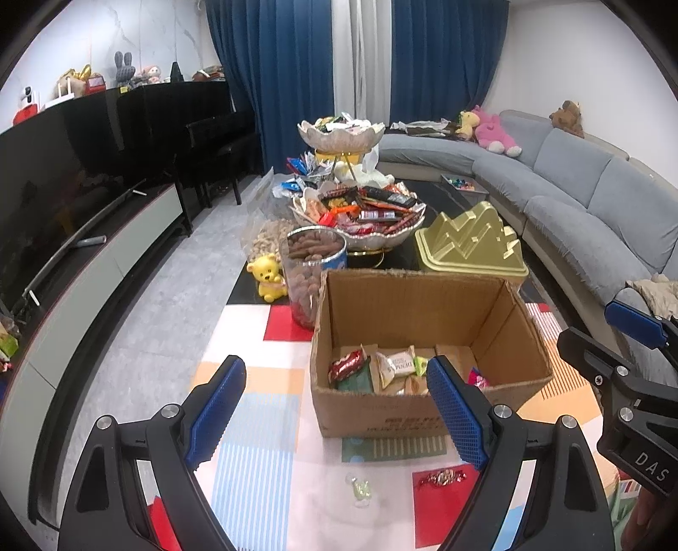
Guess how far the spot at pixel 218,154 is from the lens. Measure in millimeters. 1580 mm
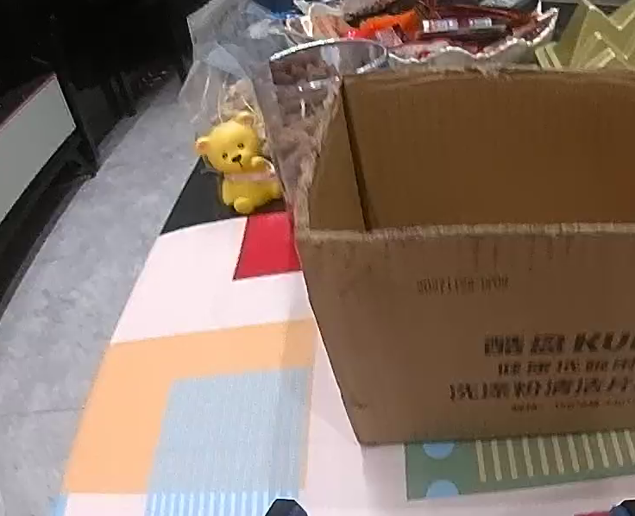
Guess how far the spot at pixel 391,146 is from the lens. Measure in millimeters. 310 mm
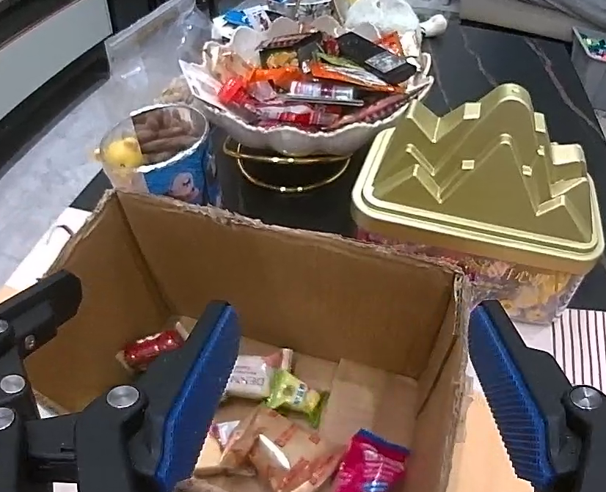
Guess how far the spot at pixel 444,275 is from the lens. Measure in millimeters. 238 mm
